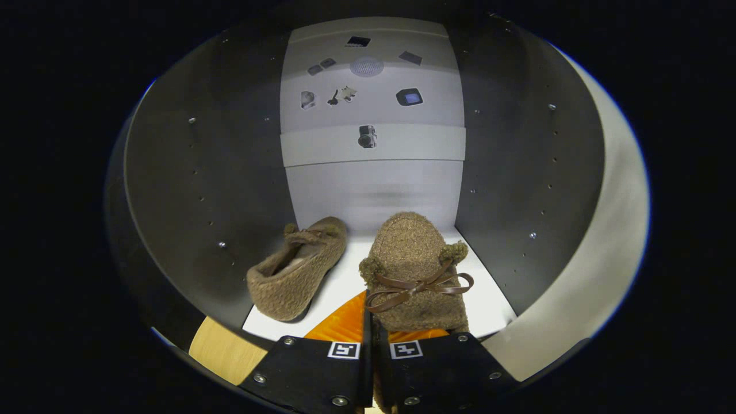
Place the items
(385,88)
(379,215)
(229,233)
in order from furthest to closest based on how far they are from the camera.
1. (379,215)
2. (385,88)
3. (229,233)

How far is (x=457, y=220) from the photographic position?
1.225ft

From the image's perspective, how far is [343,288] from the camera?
24.5 centimetres

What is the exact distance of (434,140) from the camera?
30.9 centimetres

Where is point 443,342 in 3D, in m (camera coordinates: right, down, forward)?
(0.032, 0.066, 0.062)

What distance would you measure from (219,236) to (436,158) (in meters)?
0.367

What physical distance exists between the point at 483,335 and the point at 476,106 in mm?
375

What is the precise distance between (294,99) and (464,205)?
0.408m

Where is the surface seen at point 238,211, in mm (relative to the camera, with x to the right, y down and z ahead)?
(-177, -5, 202)

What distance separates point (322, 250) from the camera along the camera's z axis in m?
0.237

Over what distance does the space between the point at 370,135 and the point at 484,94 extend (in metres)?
0.215

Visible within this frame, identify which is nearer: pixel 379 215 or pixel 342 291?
pixel 342 291

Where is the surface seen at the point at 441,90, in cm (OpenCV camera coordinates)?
(12.9, -26.7, 26.2)

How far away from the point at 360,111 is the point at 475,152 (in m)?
0.216

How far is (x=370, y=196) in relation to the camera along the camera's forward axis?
0.362 m

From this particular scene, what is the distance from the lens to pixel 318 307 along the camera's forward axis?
21.0 centimetres

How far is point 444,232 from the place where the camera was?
377 mm

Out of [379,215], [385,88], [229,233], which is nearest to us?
[229,233]

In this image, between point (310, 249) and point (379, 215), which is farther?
point (379, 215)

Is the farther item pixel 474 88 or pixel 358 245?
pixel 358 245

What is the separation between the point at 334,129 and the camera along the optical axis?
0.996 ft

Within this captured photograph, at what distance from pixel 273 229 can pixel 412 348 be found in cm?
30.2

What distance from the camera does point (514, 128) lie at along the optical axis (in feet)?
0.496
